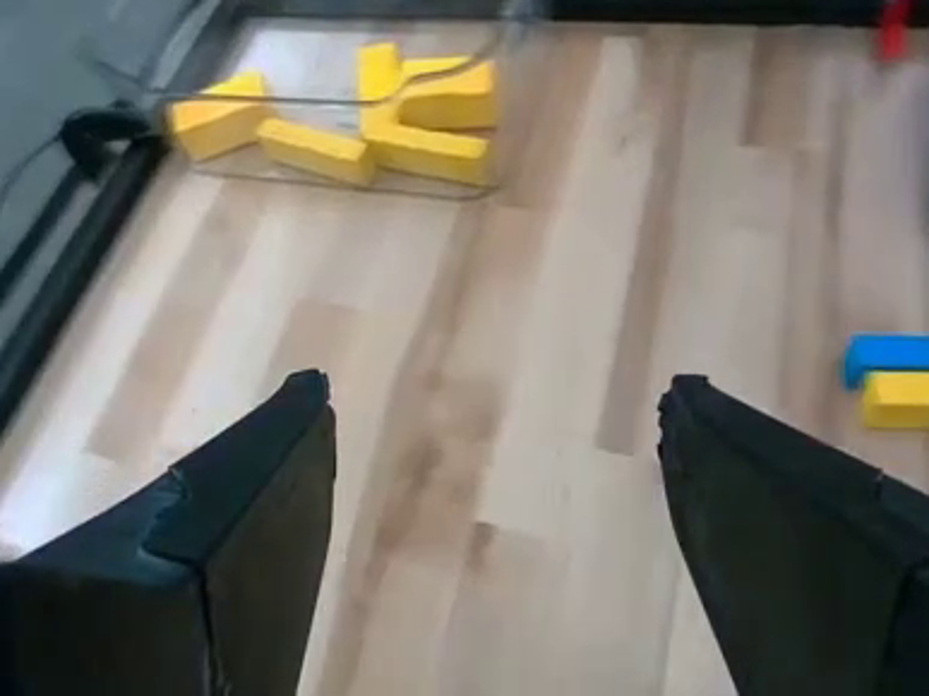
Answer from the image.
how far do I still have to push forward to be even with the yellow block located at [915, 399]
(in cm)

17.5

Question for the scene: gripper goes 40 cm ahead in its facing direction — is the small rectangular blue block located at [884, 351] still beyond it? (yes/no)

No.

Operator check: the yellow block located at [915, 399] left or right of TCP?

right

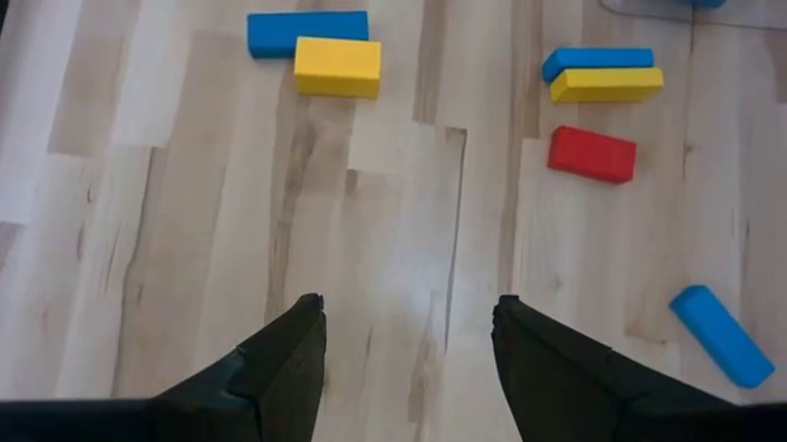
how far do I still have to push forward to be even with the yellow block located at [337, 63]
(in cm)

22.6

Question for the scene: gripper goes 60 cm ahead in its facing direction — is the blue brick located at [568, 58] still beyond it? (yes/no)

No.

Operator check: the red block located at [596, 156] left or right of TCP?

right

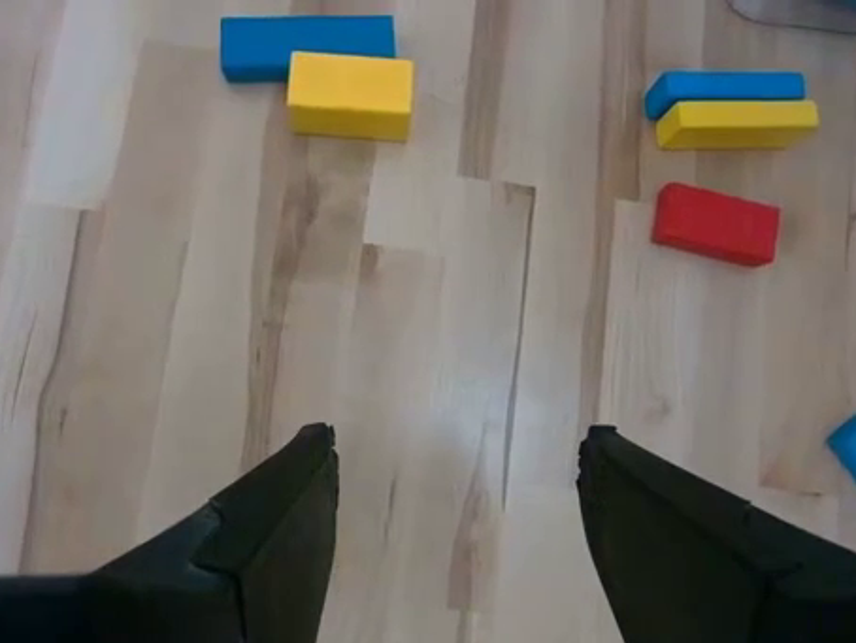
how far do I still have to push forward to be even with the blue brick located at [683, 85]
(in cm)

24.5

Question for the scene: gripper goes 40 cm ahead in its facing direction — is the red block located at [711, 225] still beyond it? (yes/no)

No.

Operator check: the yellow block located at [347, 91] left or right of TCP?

left

